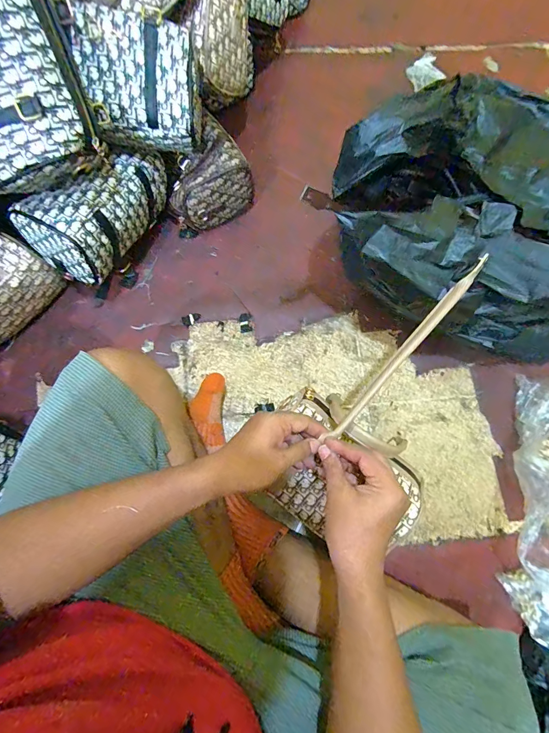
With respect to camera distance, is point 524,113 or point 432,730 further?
point 524,113

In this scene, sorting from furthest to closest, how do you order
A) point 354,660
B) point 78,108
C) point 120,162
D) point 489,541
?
point 489,541 > point 120,162 > point 78,108 > point 354,660

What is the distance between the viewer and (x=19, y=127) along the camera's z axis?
1.237ft

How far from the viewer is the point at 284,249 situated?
661mm

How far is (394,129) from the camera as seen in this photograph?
1.167ft

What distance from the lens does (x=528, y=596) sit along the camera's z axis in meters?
0.545

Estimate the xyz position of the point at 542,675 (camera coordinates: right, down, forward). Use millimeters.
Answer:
(370, 426, 504)

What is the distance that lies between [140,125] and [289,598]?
669 millimetres

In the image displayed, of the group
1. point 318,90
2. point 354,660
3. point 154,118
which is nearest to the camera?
point 354,660

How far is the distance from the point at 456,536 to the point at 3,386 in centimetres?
79.3

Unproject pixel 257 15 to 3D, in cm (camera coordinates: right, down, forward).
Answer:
(-3.4, -67.9, 66.0)

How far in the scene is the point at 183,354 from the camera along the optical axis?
0.623m

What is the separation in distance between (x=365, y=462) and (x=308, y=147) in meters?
0.881

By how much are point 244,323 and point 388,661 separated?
48.9 centimetres

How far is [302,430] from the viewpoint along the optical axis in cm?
40.3

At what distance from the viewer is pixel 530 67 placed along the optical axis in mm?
863

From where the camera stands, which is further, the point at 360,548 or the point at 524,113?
the point at 524,113

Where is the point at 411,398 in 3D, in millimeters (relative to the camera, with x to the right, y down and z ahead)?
(241, 55, 623)

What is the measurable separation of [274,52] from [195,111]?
43.3 centimetres

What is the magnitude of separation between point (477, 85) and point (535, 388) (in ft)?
1.644

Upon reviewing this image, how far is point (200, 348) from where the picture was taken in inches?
24.61

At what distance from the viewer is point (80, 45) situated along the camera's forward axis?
17.59 inches

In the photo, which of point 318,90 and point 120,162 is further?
point 318,90
